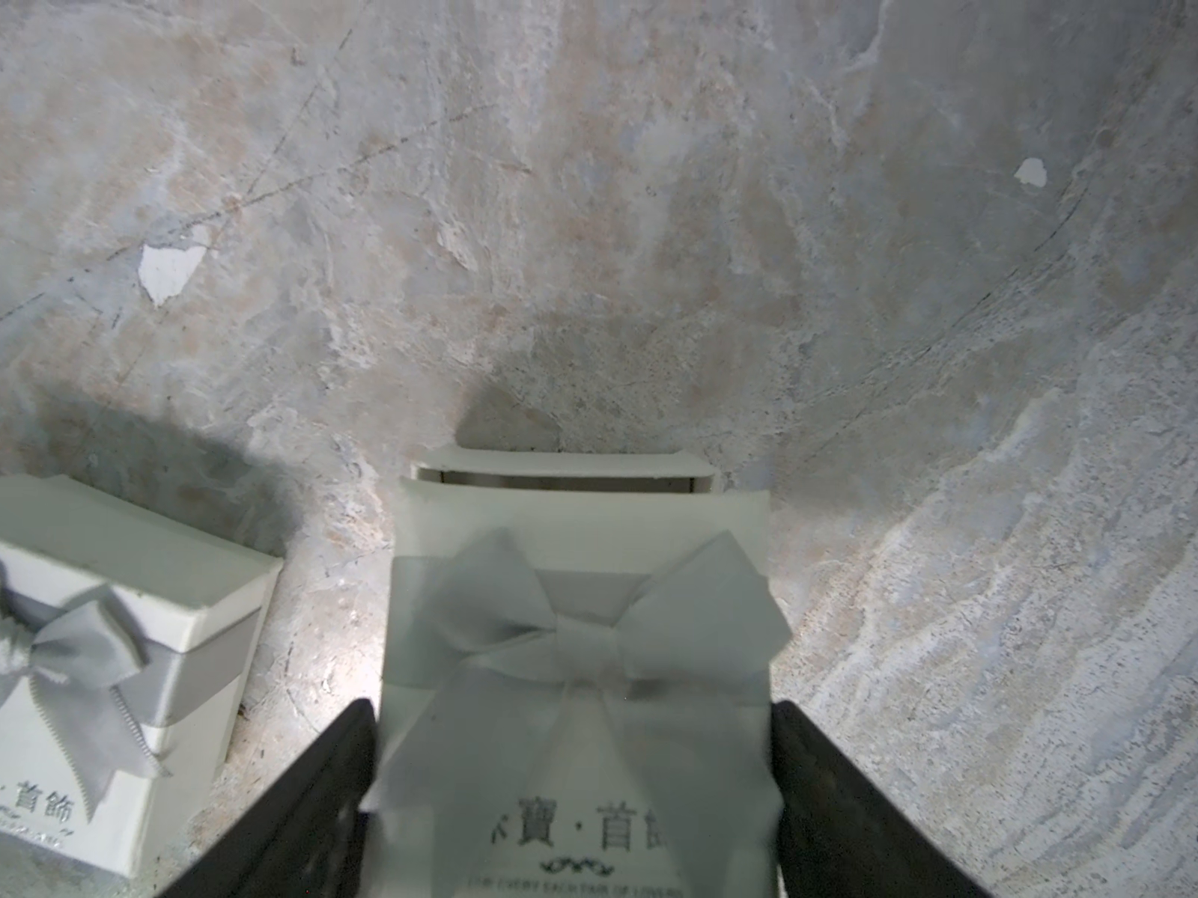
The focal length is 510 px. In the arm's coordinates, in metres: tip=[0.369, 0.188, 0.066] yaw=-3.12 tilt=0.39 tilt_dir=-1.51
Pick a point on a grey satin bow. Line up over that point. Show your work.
Grey satin bow: at (78, 656)
Spot straight below the gripper: (566, 731)
Gap right in the image ≈ -0.116 m
Gap up in the image ≈ 0.002 m
Image right, in the arm's axes = (cos(yaw), sin(yaw)) = (cos(-3.12), sin(-3.12)) = (-1.000, -0.022)
Image up, in the arm's axes = (-sin(yaw), cos(yaw)) = (0.022, -1.000)
Move = gap right × image right + gap up × image up = -0.116 × (-1.000, -0.022) + 0.002 × (0.022, -1.000) = (0.116, 0.001) m
New position = tip + move = (0.369, 0.188) + (0.116, 0.001) = (0.485, 0.189) m
Distance to move = √(0.116² + 0.001²) = 0.116 m
Lined up to begin with (within 0.02 m)? 0.116 ≥ 0.02, so no
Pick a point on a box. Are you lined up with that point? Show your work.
Box: at (78, 547)
Spot straight below the gripper: (566, 731)
Gap right in the image ≈ -0.118 m
Gap up in the image ≈ 0.025 m
Image right, in the arm's axes = (cos(yaw), sin(yaw)) = (cos(-3.12), sin(-3.12)) = (-1.000, -0.022)
Image up, in the arm's axes = (-sin(yaw), cos(yaw)) = (0.022, -1.000)
Move = gap right × image right + gap up × image up = -0.118 × (-1.000, -0.022) + 0.025 × (0.022, -1.000) = (0.119, -0.022) m
New position = tip + move = (0.369, 0.188) + (0.119, -0.022) = (0.488, 0.166) m
Distance to move = √(0.119² + (-0.022)²) = 0.121 m
Lined up (within 0.02 m)? 0.121 ≥ 0.02, so no
